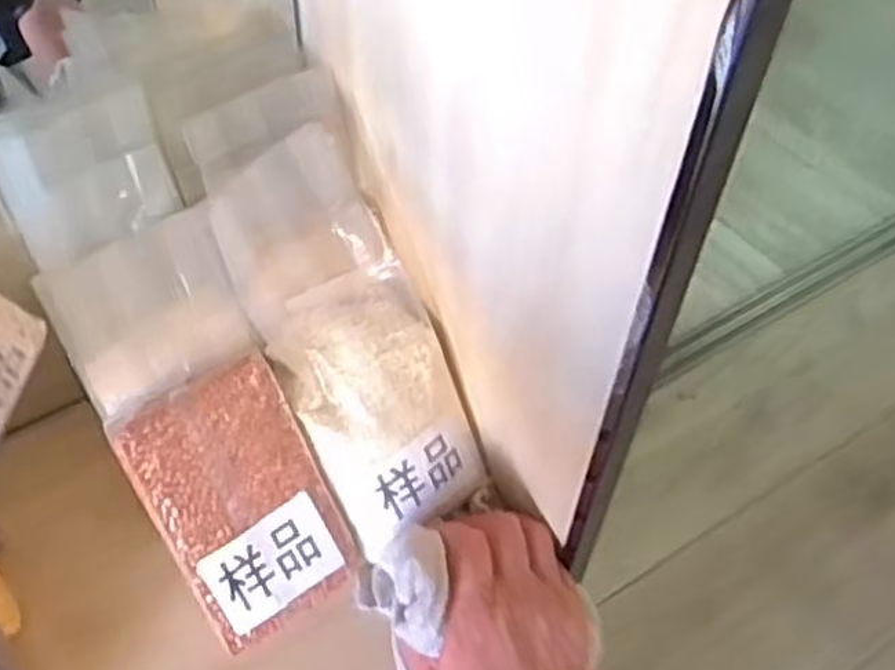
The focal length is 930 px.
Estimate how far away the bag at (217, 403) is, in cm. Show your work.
Opposite edges: (114, 241), (288, 617)
Physical size ≈ 22.6 cm
Size in pixels = sqrt((288 - 114)^2 + (617 - 241)^2) = 414 px
Depth = focal length * physical size / size in pixels = 930 * 22.6 / 414 = 50.8 cm
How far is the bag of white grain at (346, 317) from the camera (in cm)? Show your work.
Opposite edges: (259, 154), (435, 516)
Physical size ≈ 22.4 cm
Size in pixels = sqrt((435 - 259)^2 + (516 - 154)^2) = 403 px
Depth = focal length * physical size / size in pixels = 930 * 22.4 / 403 = 51.7 cm
